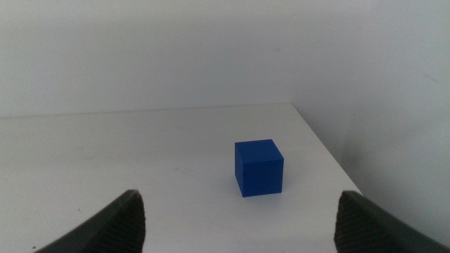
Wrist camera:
For the next grasp on the blue cube near (258, 157), shift left or shift right?
Right.
What's the along-axis gap between the gripper tips and the blue cube near (258, 157)?
About 248mm.
